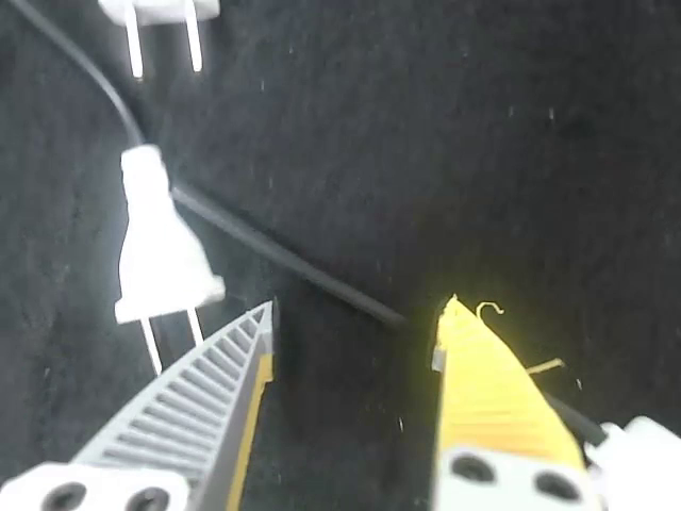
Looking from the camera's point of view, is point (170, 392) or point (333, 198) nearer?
point (170, 392)

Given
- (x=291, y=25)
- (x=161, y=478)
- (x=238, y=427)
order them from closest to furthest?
(x=161, y=478) < (x=238, y=427) < (x=291, y=25)

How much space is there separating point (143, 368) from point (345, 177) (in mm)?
71

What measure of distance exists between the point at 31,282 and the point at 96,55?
56 millimetres

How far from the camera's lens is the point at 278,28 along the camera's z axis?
0.12 meters

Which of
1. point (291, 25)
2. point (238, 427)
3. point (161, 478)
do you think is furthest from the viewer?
point (291, 25)

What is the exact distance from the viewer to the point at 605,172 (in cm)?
12.5

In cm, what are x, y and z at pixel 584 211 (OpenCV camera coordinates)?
(6.6, -0.9, 12.6)

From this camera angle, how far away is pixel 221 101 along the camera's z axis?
0.382 ft

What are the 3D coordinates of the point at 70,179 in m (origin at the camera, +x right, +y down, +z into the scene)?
(-0.061, -0.016, 0.116)

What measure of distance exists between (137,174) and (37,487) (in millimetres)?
66

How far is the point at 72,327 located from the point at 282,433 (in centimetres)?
6.0

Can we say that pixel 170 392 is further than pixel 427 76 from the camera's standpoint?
No

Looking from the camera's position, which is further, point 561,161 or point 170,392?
point 561,161

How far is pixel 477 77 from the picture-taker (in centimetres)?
12.0

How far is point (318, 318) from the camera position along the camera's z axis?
4.92 inches

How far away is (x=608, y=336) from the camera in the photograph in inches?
5.13

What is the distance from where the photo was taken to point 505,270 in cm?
12.6

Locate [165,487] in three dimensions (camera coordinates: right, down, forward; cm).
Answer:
(-2.3, 3.4, 6.9)

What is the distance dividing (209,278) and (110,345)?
3.3cm

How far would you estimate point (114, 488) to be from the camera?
0.07 m

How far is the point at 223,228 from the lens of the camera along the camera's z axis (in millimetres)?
120

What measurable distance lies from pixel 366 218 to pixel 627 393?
8.6cm
